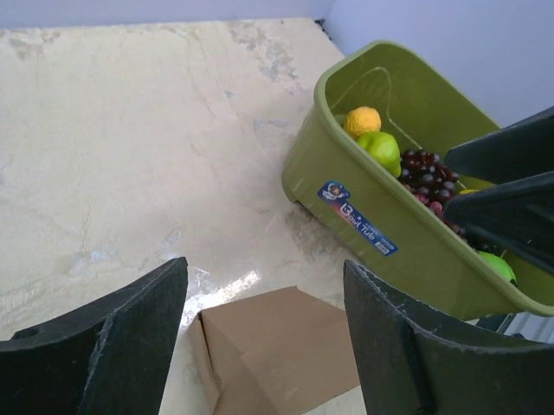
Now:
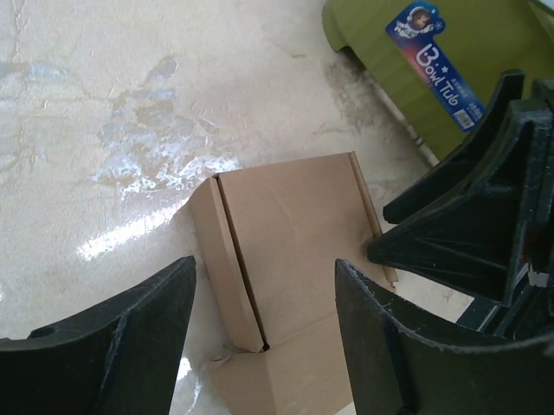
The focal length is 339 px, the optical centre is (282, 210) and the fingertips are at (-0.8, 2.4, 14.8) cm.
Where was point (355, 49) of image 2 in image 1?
[303, 203]
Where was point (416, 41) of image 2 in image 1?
[337, 202]
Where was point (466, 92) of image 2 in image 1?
[376, 231]
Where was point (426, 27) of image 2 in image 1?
[340, 194]
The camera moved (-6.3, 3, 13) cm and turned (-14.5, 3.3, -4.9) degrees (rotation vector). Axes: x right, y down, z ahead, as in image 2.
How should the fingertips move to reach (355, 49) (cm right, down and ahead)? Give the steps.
Match in image 1: (303, 203)
Lens distortion: small
Corrected for the turn = (303, 203) rotated by (14.5, -3.3, 4.9) degrees = (288, 116)
Shift in x = 288 - 355 = -67 px
Pixels from centre = 288 - 282 = 6 px
Depth = (focal length * move right - pixels from centre * move ahead) / shift = (339 * (-6.3) - 6 * 13) / (-67) = (-2135.7 - 78) / (-67) = -2213.7 / (-67) = 33.0 cm
Right of the camera ~ 7.2 cm
Down from the camera ~ -15.9 cm
From the fingertips = (right, down, depth) - fingertips = (7.2, -15.9, 33.0) - (-0.8, 2.4, 14.8) = (8.0, -18.3, 18.2) cm
Would closing now pinch that exact spot? no
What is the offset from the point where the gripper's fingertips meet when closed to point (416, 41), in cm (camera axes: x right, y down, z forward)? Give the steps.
Match in image 1: (337, 202)
Lens distortion: small
Corrected for the turn = (337, 202) rotated by (14.5, -3.3, 4.9) degrees = (323, 118)
Shift in x = 323 - 416 = -93 px
Pixels from centre = 323 - 282 = 41 px
Depth = (focal length * move right - pixels from centre * move ahead) / shift = (339 * (-6.3) - 41 * 13) / (-93) = (-2135.7 - 533) / (-93) = -2668.7 / (-93) = 28.7 cm
Right of the camera ~ 11.5 cm
Down from the camera ~ -14.5 cm
From the fingertips = (right, down, depth) - fingertips = (11.5, -14.5, 28.7) - (-0.8, 2.4, 14.8) = (12.3, -16.9, 13.9) cm
Would closing now pinch that exact spot? no
